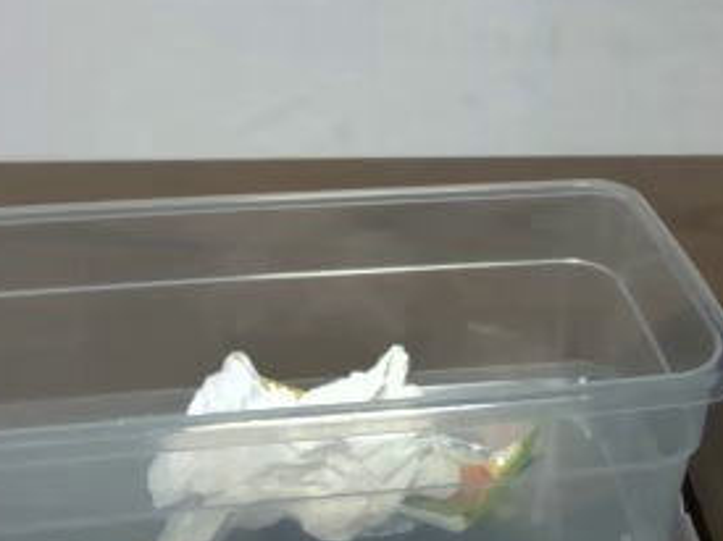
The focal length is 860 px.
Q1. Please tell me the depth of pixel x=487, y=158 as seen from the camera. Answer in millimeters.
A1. I'd estimate 598 millimeters.

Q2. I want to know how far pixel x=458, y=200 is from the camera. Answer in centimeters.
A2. Roughly 32.5 centimeters from the viewpoint.

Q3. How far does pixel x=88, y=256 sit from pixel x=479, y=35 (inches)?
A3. About 13.3 inches apart.

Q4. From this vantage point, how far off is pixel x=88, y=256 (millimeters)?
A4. Estimated at 340 millimeters.

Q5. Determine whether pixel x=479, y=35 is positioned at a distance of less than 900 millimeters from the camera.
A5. Yep

